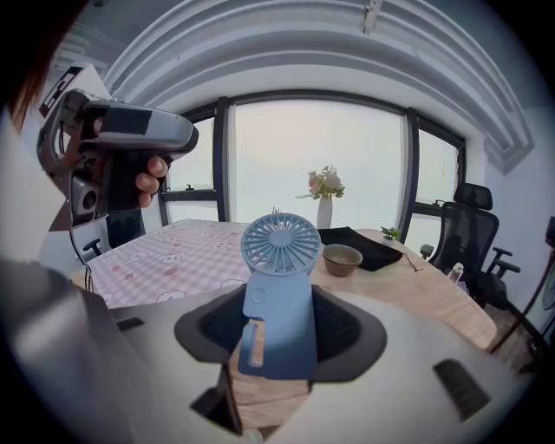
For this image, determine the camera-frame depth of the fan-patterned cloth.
Not found
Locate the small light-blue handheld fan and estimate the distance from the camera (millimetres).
column 277, row 285, 89mm
